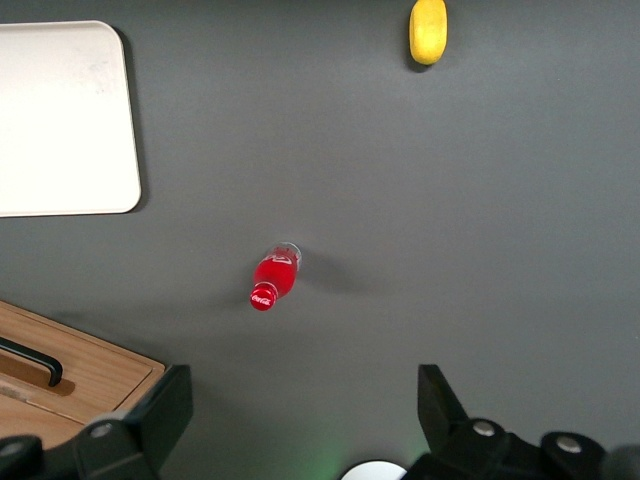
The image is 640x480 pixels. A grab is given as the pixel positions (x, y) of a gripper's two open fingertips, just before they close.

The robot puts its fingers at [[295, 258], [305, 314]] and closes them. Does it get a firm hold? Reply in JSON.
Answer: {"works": false, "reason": "misses"}

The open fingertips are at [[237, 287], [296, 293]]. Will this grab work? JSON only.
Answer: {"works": true}

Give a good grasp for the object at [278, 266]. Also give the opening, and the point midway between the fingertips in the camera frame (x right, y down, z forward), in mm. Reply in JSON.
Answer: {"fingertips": [[241, 276], [296, 294]], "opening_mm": 68, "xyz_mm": [-66, 53, 456]}

